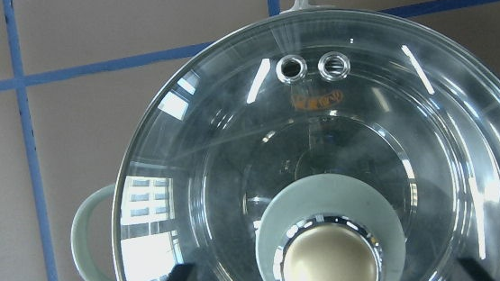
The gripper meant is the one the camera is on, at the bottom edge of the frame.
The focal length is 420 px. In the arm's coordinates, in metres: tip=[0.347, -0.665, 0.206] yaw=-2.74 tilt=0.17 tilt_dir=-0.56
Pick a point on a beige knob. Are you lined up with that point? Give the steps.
Beige knob: at (329, 267)
Going straight down, the gripper lands at: (322, 264)
Offset right in the image ≈ 0.003 m
Offset up in the image ≈ -0.001 m
Image right, in the arm's axes = (cos(yaw), sin(yaw)) = (cos(-2.74), sin(-2.74)) = (-0.920, -0.391)
Image up, in the arm's axes = (-sin(yaw), cos(yaw)) = (0.391, -0.920)
Move = offset right × image right + offset up × image up = 0.003 × (-0.920, -0.391) + (-0.001) × (0.391, -0.920) = (-0.003, 0.000) m
Goal = tip + move = (0.347, -0.665) + (-0.003, 0.000) = (0.344, -0.665) m
Length of the move = √((-0.003)² + 0.000²) = 0.003 m
Lined up (within 0.02 m)? 0.003 < 0.02, so yes
